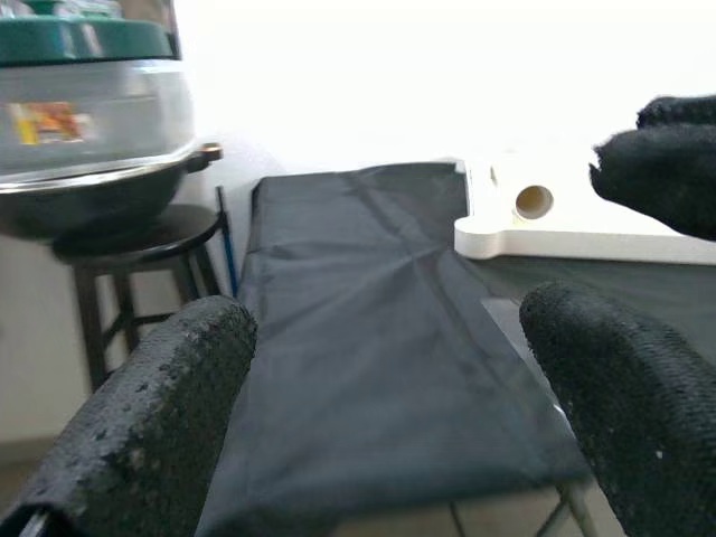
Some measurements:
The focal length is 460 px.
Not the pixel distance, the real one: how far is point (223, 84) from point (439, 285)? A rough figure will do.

60 cm

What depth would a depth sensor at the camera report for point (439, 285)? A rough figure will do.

50 cm

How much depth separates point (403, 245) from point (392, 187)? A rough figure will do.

27 cm

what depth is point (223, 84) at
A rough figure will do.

83 cm

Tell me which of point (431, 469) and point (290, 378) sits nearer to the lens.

point (431, 469)

